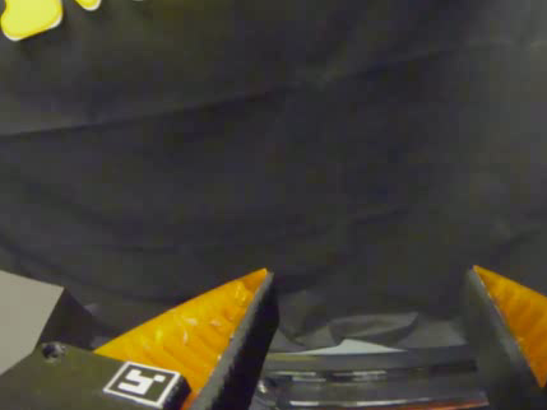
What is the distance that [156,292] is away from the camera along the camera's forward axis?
3.028ft

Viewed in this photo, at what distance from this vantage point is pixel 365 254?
30.10 inches

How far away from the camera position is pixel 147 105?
1.735ft

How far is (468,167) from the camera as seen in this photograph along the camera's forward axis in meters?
0.57

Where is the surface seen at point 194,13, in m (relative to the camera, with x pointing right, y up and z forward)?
(-0.104, 0.245, 0.423)

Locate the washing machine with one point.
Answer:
(367, 405)

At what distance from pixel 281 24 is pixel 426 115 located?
0.24 meters

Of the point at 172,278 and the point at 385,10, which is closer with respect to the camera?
the point at 385,10

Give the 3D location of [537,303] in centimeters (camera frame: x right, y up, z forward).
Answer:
(8.1, -4.2, 11.1)

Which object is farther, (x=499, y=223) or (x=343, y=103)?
(x=499, y=223)

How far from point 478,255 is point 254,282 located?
68.7 cm

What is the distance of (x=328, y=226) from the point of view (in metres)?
0.70

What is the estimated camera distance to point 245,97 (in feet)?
1.68

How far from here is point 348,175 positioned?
61.2cm

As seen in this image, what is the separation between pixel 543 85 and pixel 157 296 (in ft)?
3.01

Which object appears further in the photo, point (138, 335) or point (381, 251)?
point (381, 251)

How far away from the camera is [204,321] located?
0.12 metres

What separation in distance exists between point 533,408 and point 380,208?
612 mm
